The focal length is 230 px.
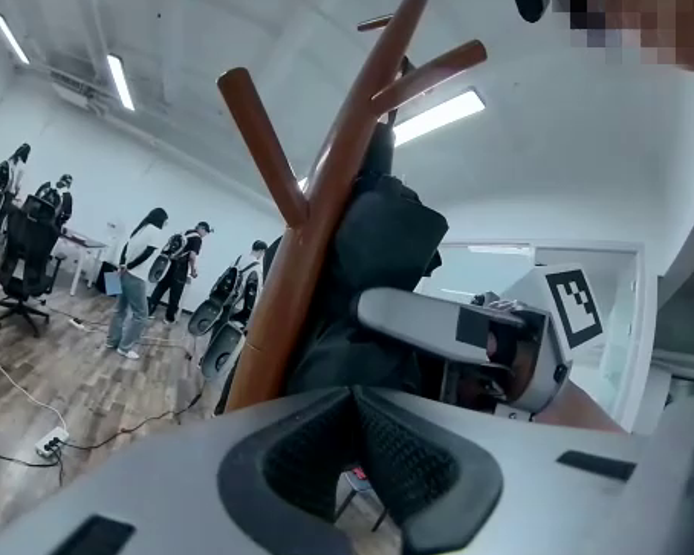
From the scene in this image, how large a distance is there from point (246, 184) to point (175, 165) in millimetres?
1714

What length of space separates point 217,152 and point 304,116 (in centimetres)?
227.7

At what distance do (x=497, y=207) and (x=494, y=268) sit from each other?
32.71 inches

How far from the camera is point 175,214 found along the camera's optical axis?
4.267 m

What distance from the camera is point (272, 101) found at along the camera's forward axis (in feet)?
10.747

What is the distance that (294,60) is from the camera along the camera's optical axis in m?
2.410

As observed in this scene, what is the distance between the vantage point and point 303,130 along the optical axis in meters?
3.868

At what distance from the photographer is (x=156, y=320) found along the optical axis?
3.582 meters

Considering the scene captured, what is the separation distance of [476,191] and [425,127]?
1389 millimetres

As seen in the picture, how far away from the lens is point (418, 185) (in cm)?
366.9

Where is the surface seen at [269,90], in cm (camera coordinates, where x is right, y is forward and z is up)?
(-128.0, 305.0, 304.7)

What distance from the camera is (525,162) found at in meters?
2.315

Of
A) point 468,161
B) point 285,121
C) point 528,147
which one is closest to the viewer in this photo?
point 528,147

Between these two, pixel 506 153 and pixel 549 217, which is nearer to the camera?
pixel 549 217

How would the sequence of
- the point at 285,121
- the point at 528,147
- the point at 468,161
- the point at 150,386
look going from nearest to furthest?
1. the point at 150,386
2. the point at 528,147
3. the point at 468,161
4. the point at 285,121

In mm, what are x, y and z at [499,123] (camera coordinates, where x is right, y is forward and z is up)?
(1857, 2179, 1889)

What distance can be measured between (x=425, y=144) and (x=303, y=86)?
2.051 metres

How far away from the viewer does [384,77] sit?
0.521 ft

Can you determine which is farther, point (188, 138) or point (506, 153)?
point (188, 138)

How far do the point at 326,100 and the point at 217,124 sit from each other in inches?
108.03

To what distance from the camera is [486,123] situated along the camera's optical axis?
2259 mm

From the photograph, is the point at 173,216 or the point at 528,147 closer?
the point at 528,147

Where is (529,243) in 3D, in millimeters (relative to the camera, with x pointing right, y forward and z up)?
(1923, 2034, 347)
